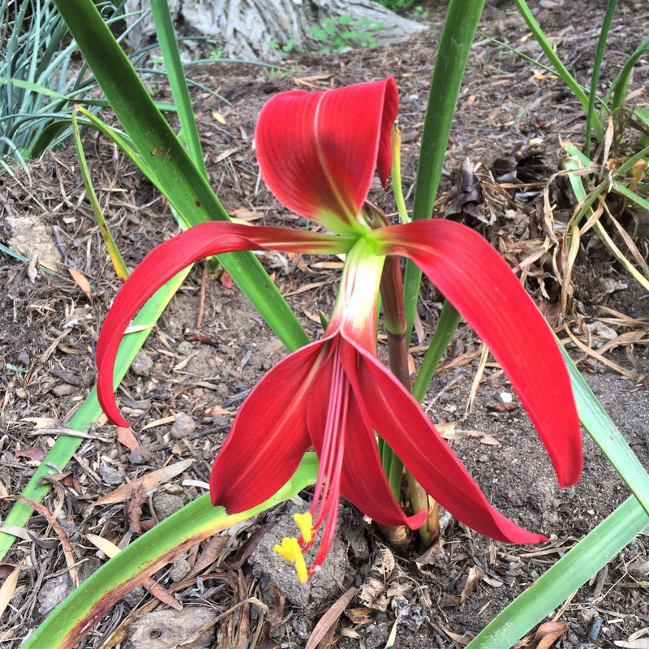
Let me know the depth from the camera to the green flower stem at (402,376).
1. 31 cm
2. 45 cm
1

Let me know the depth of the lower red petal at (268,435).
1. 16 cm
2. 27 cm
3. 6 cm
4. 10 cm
2

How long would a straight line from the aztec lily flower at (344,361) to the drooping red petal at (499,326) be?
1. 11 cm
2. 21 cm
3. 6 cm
3

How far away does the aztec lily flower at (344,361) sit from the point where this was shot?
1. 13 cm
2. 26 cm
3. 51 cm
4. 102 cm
2

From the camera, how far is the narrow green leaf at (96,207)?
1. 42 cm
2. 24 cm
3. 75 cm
1

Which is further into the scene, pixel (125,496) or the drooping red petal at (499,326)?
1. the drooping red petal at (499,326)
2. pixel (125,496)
2

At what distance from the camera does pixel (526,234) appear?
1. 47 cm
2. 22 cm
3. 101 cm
1

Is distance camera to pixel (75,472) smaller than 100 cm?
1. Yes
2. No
1

